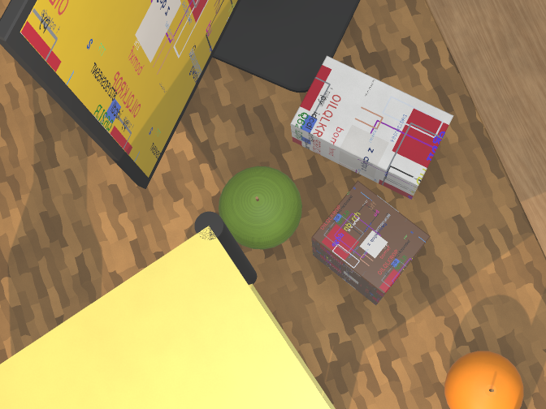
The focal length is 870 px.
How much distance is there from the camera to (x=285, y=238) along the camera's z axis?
82.8 centimetres

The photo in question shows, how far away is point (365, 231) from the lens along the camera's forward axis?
0.750 metres

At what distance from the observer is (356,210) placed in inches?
29.68

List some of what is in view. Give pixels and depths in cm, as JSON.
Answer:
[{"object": "box", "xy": [367, 242], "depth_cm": 74.8}]

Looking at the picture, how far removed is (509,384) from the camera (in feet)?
2.533

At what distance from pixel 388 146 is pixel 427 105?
54 millimetres

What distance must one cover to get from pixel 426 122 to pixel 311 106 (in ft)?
0.357

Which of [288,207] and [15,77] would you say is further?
[15,77]

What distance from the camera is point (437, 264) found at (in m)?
0.857

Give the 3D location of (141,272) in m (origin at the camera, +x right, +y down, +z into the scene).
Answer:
(-0.086, 0.044, 0.570)

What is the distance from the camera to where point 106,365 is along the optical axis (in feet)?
1.836

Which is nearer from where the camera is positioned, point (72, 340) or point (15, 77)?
point (72, 340)

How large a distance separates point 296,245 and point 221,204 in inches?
3.70

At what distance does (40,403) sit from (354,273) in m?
0.302

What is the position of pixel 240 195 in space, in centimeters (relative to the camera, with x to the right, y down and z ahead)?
(-3.0, -0.9, 80.8)

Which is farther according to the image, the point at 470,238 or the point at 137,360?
the point at 470,238

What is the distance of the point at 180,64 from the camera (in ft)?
2.302

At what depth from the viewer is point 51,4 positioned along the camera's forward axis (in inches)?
17.81
